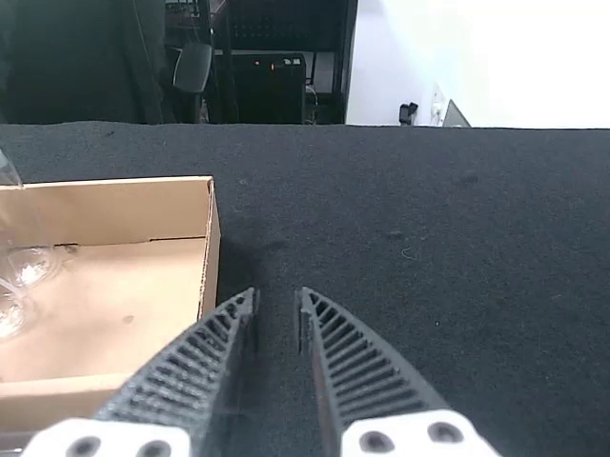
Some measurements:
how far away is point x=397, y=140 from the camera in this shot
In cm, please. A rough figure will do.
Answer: 40
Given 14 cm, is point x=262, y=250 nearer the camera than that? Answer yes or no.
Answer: No
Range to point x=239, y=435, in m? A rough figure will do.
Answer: 0.21
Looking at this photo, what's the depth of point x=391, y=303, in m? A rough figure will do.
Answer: 0.27
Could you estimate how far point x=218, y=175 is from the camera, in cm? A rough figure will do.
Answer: 37
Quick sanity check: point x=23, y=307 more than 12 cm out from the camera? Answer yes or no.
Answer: Yes
